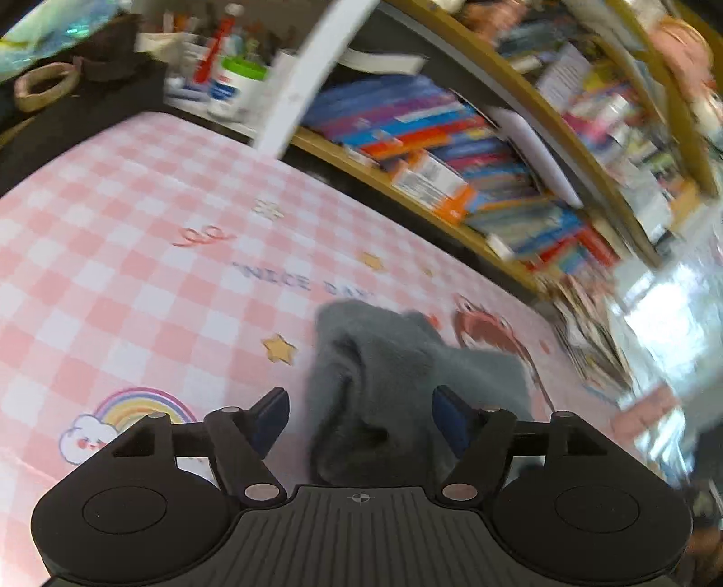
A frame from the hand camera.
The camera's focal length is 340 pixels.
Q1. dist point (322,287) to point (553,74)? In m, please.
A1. 0.543 meters

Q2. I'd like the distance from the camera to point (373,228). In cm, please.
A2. 47.3 centimeters

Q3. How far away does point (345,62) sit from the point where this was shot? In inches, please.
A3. 15.6 inches

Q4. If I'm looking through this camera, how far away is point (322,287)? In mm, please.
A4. 317 millimeters

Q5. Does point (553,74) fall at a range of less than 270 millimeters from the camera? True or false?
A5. false

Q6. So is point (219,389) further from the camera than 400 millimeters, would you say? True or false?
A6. false

